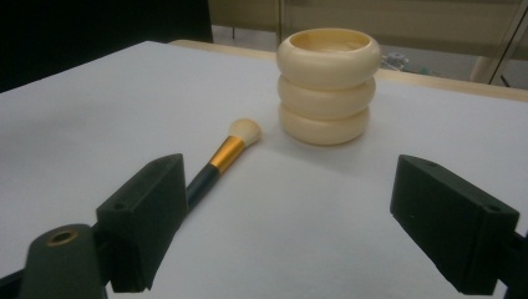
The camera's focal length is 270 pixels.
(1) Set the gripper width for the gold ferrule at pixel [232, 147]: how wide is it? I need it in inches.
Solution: 0.8 in
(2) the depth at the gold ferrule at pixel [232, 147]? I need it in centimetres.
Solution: 27.4 cm
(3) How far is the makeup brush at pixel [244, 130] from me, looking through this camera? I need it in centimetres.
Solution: 28.8 cm
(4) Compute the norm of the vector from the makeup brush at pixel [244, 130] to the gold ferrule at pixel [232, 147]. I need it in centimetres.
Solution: 2.6 cm
